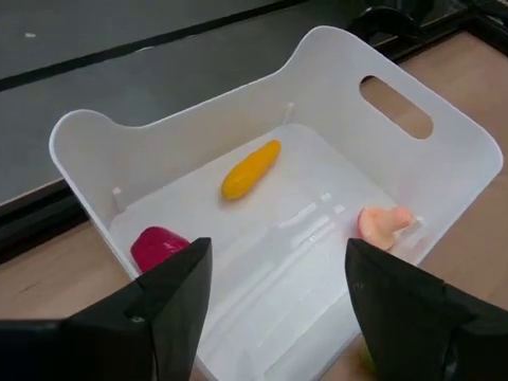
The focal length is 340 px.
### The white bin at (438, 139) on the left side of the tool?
nope

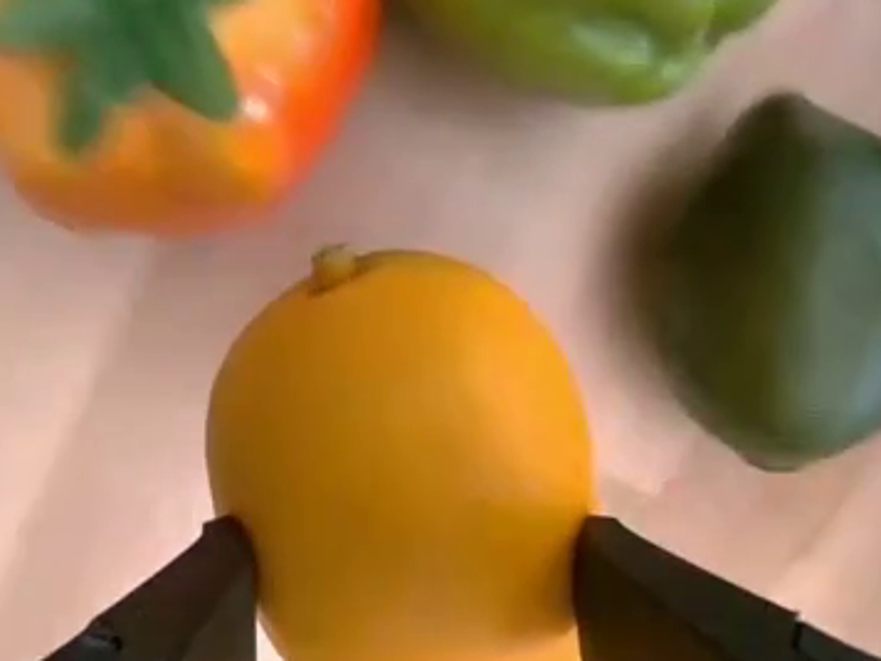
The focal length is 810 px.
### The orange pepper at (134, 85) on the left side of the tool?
yep

